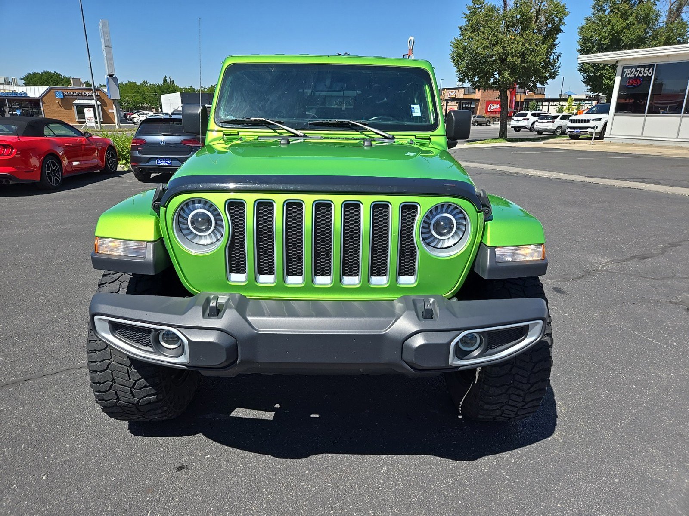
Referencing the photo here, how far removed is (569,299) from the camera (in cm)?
445

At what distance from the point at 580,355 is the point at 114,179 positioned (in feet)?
36.9

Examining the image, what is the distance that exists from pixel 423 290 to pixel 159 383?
134 cm

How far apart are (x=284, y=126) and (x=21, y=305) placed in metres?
2.80

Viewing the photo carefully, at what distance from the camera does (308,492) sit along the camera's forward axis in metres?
2.22

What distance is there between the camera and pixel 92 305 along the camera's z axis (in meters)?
2.07

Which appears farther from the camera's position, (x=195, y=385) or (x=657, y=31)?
(x=657, y=31)

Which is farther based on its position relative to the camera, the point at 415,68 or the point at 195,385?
the point at 415,68

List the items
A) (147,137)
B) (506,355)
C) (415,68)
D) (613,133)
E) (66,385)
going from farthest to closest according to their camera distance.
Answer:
(613,133) > (147,137) > (415,68) > (66,385) > (506,355)

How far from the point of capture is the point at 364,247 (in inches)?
84.0

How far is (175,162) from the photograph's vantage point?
34.6ft

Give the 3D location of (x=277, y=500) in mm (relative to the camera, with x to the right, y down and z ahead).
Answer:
(-296, 1066, 2166)

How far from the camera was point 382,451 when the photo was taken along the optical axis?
2506mm

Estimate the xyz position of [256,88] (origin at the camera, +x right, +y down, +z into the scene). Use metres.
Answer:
(-0.61, -1.17, 3.41)

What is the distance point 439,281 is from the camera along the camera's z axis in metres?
2.23

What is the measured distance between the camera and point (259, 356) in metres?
1.96

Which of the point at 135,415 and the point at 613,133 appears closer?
the point at 135,415

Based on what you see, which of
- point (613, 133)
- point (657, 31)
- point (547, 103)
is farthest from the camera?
point (547, 103)

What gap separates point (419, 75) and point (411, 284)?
199cm

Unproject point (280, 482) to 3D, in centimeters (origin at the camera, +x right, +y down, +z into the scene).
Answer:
(-29, 103, 228)

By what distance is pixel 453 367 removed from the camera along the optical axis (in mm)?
2031

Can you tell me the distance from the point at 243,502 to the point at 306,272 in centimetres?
104

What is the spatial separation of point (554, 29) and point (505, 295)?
26584 mm
